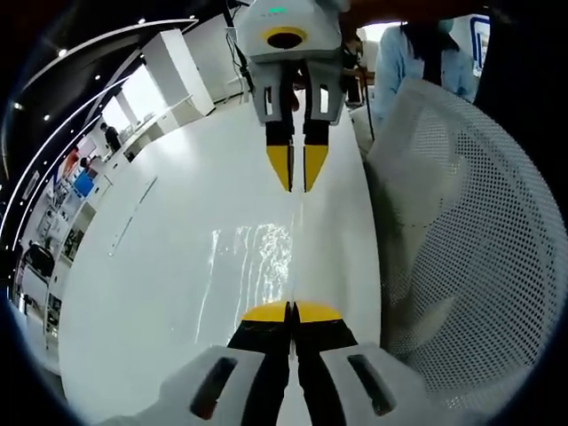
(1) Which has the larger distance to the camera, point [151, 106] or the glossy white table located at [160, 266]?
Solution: Point [151, 106]
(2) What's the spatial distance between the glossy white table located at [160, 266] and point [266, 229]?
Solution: 8.1 inches
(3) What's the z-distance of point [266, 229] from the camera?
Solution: 9.9 inches
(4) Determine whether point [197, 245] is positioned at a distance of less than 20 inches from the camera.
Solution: Yes
